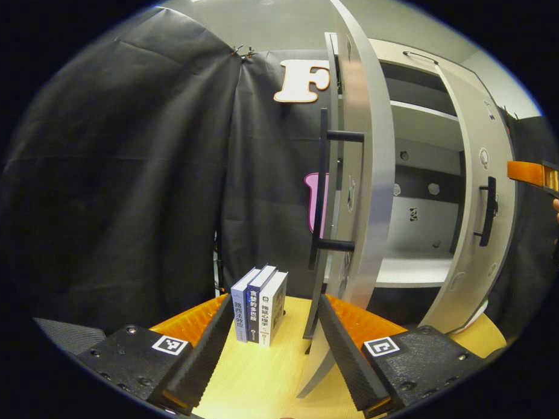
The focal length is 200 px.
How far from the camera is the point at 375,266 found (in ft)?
0.341

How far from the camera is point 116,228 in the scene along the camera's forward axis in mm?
327

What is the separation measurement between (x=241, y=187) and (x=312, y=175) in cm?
26.3

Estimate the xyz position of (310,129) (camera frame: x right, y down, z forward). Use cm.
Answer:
(11.3, -33.5, 65.4)

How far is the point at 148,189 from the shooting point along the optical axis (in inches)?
15.66

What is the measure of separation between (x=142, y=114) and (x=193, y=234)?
17.14 inches

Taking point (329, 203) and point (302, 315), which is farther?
point (302, 315)

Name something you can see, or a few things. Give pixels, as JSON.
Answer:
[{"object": "desk", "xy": [262, 380]}]

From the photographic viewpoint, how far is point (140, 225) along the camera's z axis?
0.382m

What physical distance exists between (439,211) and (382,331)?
2.159 ft

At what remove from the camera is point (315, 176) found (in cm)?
67.5

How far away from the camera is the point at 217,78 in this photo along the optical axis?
0.557 metres

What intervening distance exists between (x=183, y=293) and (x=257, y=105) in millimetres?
853

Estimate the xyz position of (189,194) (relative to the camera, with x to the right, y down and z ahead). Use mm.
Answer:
(-270, -53, 535)

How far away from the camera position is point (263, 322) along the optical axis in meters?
0.441

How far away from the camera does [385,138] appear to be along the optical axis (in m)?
0.095

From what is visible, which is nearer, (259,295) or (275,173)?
(259,295)

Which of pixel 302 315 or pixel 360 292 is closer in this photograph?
pixel 360 292
